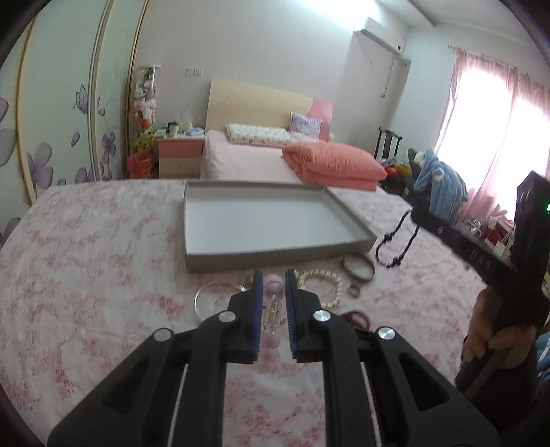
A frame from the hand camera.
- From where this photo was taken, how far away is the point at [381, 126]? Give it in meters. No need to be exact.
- 2.74 meters
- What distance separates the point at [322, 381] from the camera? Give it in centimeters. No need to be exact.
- 17 centimeters
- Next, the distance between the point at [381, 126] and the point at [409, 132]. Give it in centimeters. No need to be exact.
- 51 centimeters
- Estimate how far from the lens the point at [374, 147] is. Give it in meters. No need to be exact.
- 2.94 meters
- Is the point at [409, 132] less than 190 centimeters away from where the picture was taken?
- no
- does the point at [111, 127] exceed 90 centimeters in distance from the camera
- yes
